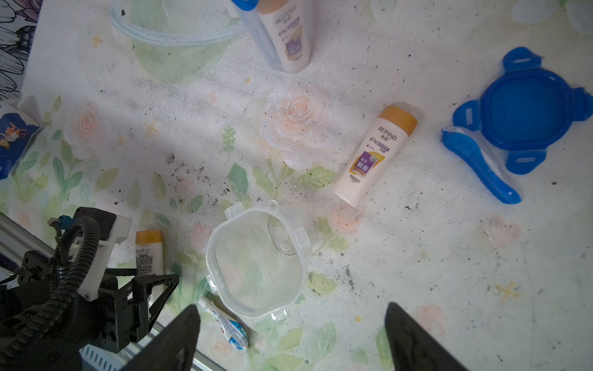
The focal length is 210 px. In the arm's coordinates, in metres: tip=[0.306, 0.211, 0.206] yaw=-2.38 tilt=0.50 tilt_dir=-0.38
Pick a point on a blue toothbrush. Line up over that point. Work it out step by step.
Blue toothbrush: at (481, 168)
Going straight down, the gripper lands at: (323, 231)
Offset right in the picture ≈ 0.178 m
Offset up in the picture ≈ 0.079 m
Picture right, in the arm's axes = (cos(yaw), sin(yaw)) = (cos(-2.38), sin(-2.38)) = (-0.724, -0.690)
Picture up, in the arm's axes = (-sin(yaw), cos(yaw)) = (0.690, -0.724)
Move = offset right × picture right + offset up × picture up = 0.178 × (-0.724, -0.690) + 0.079 × (0.690, -0.724) = (-0.074, -0.180) m
Target = tip + move = (0.306, 0.211) + (-0.074, -0.180) = (0.232, 0.031) m
Distance to move = √((-0.074)² + (-0.180)²) = 0.195 m
Lined up to begin with (within 0.02 m)? 0.195 ≥ 0.02, so no
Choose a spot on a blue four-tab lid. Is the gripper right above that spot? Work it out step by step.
Blue four-tab lid: at (526, 109)
Going straight down, the gripper lands at: (323, 231)
Offset right in the picture ≈ 0.222 m
Offset up in the picture ≈ 0.140 m
Picture right, in the arm's axes = (cos(yaw), sin(yaw)) = (cos(-2.38), sin(-2.38)) = (-0.724, -0.690)
Picture up, in the arm's axes = (-sin(yaw), cos(yaw)) = (0.690, -0.724)
Move = offset right × picture right + offset up × picture up = 0.222 × (-0.724, -0.690) + 0.140 × (0.690, -0.724) = (-0.064, -0.255) m
Target = tip + move = (0.306, 0.211) + (-0.064, -0.255) = (0.242, -0.044) m
Distance to move = √((-0.064)² + (-0.255)²) = 0.263 m
Lined up (within 0.02 m)? 0.263 ≥ 0.02, so no
